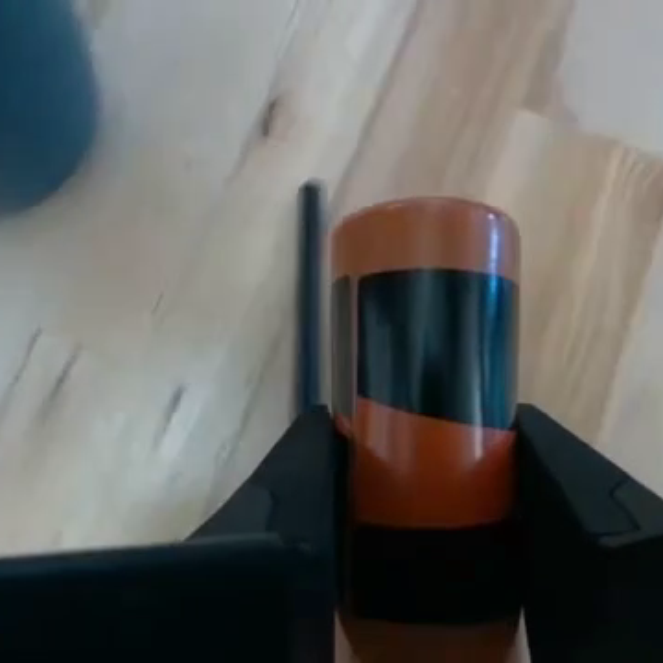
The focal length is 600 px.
How long does the orange-banded tube measure from end to end in mm? No need to be exact.
=> 62 mm
gripper aperture needed for the orange-banded tube in mm? No need to be exact.
=> 27 mm
